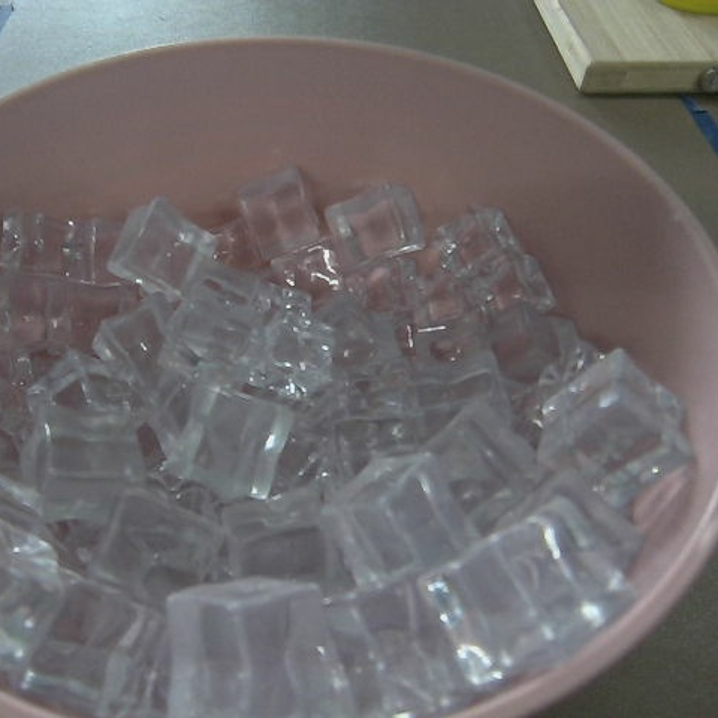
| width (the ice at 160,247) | 24 millimeters. |
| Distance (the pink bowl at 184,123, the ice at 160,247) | 44 millimeters. |
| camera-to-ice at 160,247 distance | 207 millimeters. |
